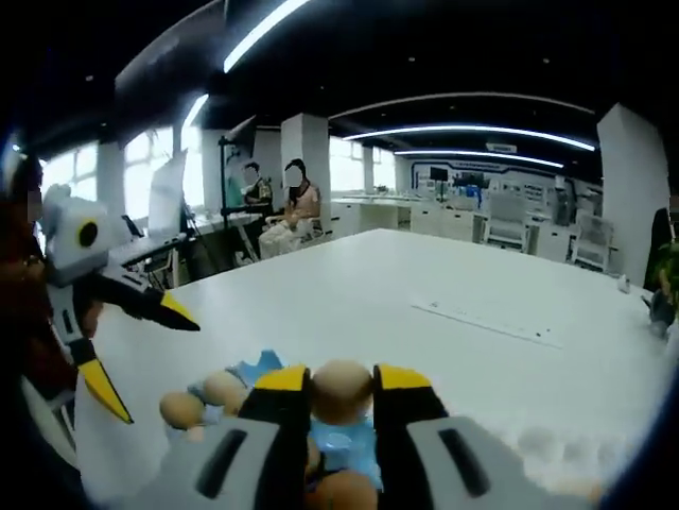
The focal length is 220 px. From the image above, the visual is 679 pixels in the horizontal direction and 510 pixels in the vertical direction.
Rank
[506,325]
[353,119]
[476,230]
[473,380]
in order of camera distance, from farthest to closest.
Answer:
[353,119]
[476,230]
[506,325]
[473,380]

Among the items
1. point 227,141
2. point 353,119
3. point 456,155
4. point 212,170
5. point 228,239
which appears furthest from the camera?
point 456,155

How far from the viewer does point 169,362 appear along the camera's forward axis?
0.222m

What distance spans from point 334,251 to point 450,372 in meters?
0.553

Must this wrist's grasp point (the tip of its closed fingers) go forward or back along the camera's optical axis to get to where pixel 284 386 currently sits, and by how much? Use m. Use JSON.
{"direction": "back", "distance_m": 0.047}

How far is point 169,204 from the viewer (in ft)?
1.600

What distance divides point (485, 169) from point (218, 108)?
6845 millimetres

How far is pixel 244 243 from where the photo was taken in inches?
80.52

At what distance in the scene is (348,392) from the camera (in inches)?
3.81

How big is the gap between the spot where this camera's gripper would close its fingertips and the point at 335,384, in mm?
32

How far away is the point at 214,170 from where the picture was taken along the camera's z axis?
3.740 metres

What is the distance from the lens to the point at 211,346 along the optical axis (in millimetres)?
271

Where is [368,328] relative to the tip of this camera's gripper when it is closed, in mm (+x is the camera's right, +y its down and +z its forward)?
(28, 44, 196)

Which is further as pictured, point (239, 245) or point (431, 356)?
point (239, 245)

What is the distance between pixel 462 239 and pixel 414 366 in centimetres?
238.0

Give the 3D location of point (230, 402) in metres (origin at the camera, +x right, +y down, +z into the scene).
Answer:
(-0.088, 0.109, 0.134)

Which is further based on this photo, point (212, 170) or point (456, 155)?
point (456, 155)

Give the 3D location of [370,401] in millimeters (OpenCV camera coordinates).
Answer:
(15, 72, 100)

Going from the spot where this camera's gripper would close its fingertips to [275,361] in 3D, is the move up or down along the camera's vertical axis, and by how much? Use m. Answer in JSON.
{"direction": "down", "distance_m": 0.052}

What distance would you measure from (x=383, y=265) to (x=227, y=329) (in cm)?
41.2

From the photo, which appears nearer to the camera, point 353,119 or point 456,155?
point 353,119

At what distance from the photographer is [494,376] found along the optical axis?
19.7cm

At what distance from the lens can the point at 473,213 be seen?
2.102 m

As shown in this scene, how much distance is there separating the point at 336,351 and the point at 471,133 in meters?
6.331

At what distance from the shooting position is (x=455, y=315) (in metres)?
0.339

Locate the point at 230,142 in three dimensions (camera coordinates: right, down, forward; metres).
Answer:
(-0.942, -1.011, 1.514)

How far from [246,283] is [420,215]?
7.813 ft
